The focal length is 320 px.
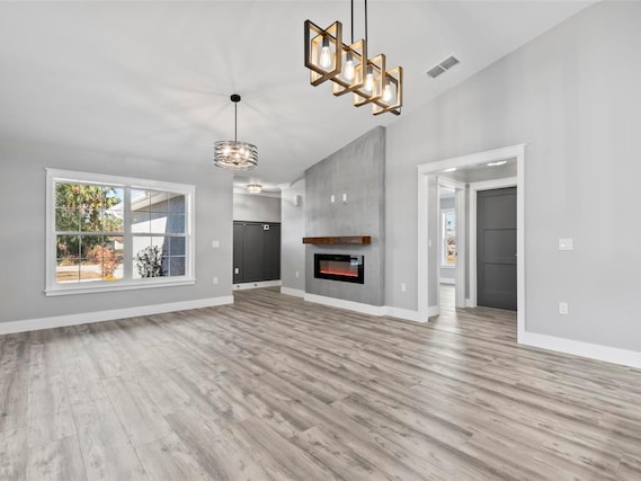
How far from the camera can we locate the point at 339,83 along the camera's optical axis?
97.7 inches

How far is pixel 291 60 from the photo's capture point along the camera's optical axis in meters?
3.64

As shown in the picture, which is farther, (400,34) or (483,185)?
(483,185)

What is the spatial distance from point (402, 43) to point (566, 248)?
2.98 metres

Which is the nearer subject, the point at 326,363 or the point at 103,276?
the point at 326,363

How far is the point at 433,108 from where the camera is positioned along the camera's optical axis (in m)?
4.87

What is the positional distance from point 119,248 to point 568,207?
639 centimetres

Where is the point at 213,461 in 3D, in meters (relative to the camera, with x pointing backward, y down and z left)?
(-1.80, 1.23, 0.59)

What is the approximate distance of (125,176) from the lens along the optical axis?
5377 mm

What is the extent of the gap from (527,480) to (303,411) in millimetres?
1361

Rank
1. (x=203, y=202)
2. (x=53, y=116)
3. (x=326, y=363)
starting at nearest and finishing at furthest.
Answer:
(x=326, y=363) → (x=53, y=116) → (x=203, y=202)

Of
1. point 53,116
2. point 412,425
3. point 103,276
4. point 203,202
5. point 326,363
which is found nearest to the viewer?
point 412,425

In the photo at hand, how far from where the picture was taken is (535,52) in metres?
3.84

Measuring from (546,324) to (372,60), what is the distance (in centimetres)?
348

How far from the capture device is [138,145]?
509cm

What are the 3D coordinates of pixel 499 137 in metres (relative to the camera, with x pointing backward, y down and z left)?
(-4.13, -1.32, -2.30)

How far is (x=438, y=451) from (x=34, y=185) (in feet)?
19.1

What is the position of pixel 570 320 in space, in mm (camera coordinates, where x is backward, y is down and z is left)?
(-3565, 889, -2779)

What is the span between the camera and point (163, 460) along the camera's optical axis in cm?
181

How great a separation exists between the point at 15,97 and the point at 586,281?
6.63 meters

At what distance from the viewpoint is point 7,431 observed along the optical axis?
2.10 metres

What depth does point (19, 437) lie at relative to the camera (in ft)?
6.67

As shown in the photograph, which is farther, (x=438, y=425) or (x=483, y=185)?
(x=483, y=185)
